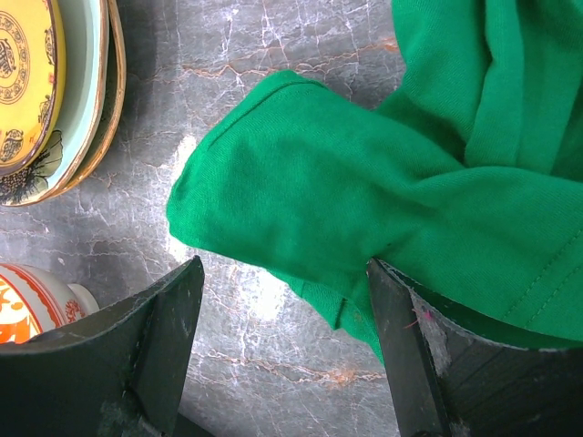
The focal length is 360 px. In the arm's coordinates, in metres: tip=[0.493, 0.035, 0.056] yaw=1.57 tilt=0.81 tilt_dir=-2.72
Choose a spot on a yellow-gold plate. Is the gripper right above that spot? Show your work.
Yellow-gold plate: pixel (31, 25)
Where the gripper would land: (285, 268)
Offset right in the picture: about -0.168 m
Offset up in the picture: about 0.127 m
Picture right, in the arm's axes = (cos(yaw), sin(yaw)) = (cos(1.57), sin(1.57)) = (0.001, 1.000)
Picture up, in the arm's axes = (-sin(yaw), cos(yaw)) = (-1.000, 0.001)
Move = offset right * picture right + offset up * picture up = -0.168 * (0.001, 1.000) + 0.127 * (-1.000, 0.001) = (-0.127, -0.168) m
New position = tip + move = (0.493, 0.035) + (-0.127, -0.168) = (0.366, -0.133) m
Distance to move = sqrt((-0.127)^2 + (-0.168)^2) = 0.211 m
Lined up (within 0.02 m)? 0.211 >= 0.02, so no
